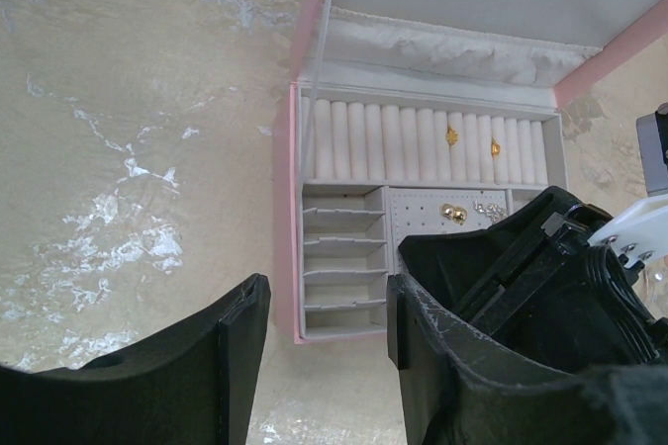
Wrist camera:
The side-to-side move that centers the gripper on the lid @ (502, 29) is 4.1 inches right.
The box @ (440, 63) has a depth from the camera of 11.8 inches.
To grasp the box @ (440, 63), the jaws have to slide right.
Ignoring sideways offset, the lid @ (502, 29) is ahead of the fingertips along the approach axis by 7.7 inches.
